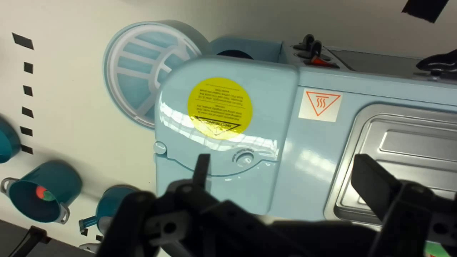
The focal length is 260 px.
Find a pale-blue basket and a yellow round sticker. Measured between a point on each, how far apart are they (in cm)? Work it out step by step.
Pale-blue basket: pixel (154, 71), depth ≈ 31.2 cm
Yellow round sticker: pixel (220, 108), depth ≈ 25.7 cm
Offset across the image ≈ 9.4 cm
Depth offset = 31.2 − 25.7 = 5.5 cm
Straight-line distance = √(offset across the image² + depth offset²) = √(9.4² + 5.5²) = 10.9 cm
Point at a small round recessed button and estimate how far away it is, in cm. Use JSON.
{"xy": [245, 159], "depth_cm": 27.8}
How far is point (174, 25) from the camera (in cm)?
25.6
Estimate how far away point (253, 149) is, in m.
0.271
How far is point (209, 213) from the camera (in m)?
0.092
